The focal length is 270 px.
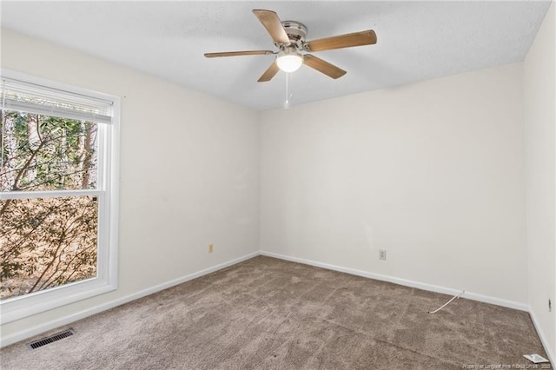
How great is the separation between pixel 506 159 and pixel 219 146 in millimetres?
3346

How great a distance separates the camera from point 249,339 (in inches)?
86.2

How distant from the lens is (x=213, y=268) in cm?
376

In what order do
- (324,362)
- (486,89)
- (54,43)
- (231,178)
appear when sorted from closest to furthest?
1. (324,362)
2. (54,43)
3. (486,89)
4. (231,178)

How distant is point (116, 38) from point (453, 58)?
2988 millimetres

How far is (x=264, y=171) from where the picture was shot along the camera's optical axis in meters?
4.56

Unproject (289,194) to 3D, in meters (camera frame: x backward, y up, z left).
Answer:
(-4.29, -0.14, -0.19)

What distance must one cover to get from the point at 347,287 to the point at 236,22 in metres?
2.95

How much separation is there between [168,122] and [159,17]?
1.43 metres

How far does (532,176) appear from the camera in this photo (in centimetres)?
240

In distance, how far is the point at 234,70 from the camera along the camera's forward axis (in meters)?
2.85

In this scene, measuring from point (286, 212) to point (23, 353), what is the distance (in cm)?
317

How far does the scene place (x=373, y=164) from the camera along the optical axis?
11.5 feet

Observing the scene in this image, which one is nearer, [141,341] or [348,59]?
[141,341]

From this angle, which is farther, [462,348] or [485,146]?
[485,146]

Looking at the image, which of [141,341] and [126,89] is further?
[126,89]

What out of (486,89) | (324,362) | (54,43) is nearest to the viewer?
(324,362)

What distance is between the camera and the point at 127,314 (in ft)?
8.43

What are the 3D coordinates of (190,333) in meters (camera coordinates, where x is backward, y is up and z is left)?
(-2.27, -1.24, 0.73)

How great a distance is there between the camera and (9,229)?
7.29 feet

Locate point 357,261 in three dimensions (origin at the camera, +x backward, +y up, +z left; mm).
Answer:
(-3646, -1034, -1069)

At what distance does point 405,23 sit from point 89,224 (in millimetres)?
3289

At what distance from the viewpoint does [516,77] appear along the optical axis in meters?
2.66
